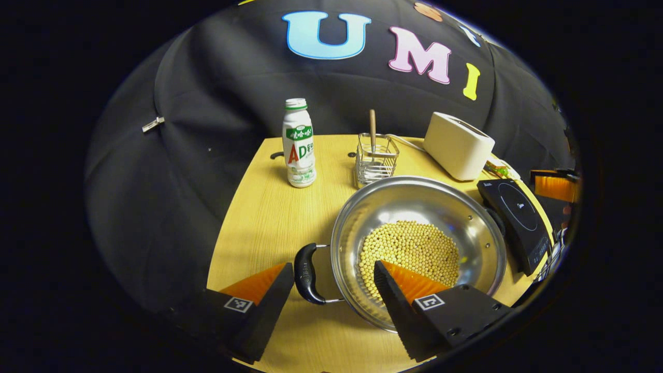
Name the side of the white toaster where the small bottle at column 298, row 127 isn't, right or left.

right

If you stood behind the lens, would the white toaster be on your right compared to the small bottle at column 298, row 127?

yes

